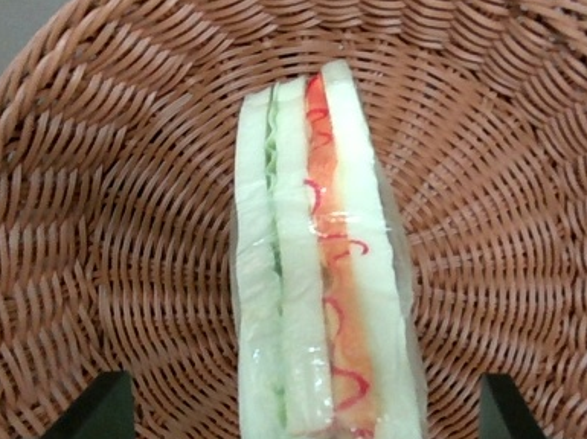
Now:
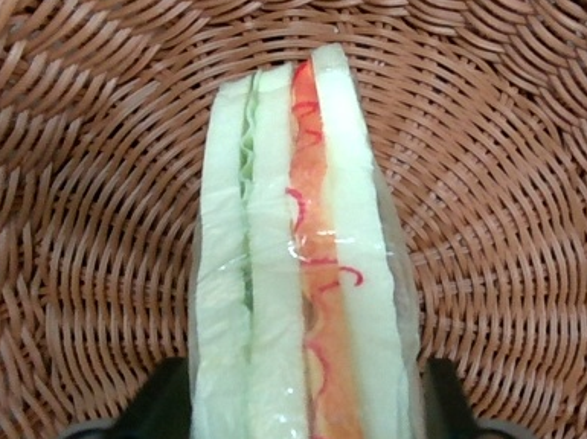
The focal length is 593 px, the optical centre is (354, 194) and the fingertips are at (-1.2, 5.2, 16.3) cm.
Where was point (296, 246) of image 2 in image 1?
[314, 224]
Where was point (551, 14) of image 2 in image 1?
[519, 31]
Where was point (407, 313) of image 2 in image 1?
[404, 274]
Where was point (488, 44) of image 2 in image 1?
[470, 56]
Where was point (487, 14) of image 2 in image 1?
[467, 31]
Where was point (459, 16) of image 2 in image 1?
[444, 33]
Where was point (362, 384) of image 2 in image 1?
[370, 326]
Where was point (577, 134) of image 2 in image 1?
[548, 131]
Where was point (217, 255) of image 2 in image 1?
[251, 234]
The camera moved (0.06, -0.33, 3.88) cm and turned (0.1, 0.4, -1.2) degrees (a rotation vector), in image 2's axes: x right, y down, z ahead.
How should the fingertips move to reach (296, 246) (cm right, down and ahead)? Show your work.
In image 1: (314, 224)
Lens distortion: small
Corrected for the turn = (314, 224) rotated by (-0.1, -0.4, 1.2) degrees = (309, 224)
Shift in y = 224 − 246 = -22 px
Pixels from centre = 224 − 194 = 30 px
Depth = (focal length × move down − pixels from centre × move ahead) / shift = (593 × (-0.33) − 30 × 3.88) / (-22) = (-195.69 − 116.4) / (-22) = -312.09 / (-22) = 14.2 cm
Right of the camera = (x − centre x) × depth / focal length = (296 − 354) × 14.2 / 593 = -1.4 cm
Down from the camera = (y − centre y) × depth / focal length = (246 − 194) × 14.2 / 593 = 1.2 cm
Offset = (right, down, depth) − fingertips = (-1.4, 1.2, 14.2) − (-1.2, 5.2, 16.3) = (-0.2, -4.0, -2.1) cm
Between the fingers? no
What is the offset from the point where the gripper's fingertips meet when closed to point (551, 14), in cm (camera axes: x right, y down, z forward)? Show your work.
In image 1: (519, 31)
Lens distortion: small
Corrected for the turn = (519, 31) rotated by (-0.1, -0.4, 1.2) degrees = (518, 36)
Shift in x = 518 − 551 = -33 px
Pixels from centre = 518 − 354 = 164 px
Depth = (focal length × move right − pixels from centre × move ahead) / shift = (593 × 0.06 − 164 × 3.88) / (-33) = (35.58 − 636.32) / (-33) = -600.74 / (-33) = 18.2 cm
Right of the camera = (x − centre x) × depth / focal length = (551 − 354) × 18.2 / 593 = 6.0 cm
Down from the camera = (y − centre y) × depth / focal length = (14 − 194) × 18.2 / 593 = -5.5 cm
Offset = (right, down, depth) − fingertips = (6.0, -5.5, 18.2) − (-1.2, 5.2, 16.3) = (7.2, -10.7, 1.9) cm
Between the fingers? no
